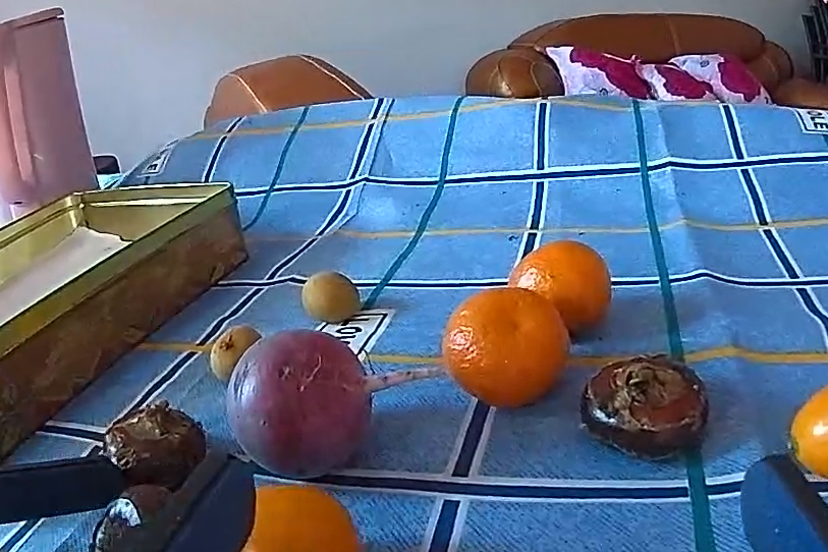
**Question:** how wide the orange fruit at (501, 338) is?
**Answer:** roughly 4.6 centimetres

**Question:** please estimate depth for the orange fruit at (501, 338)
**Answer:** roughly 22.6 centimetres

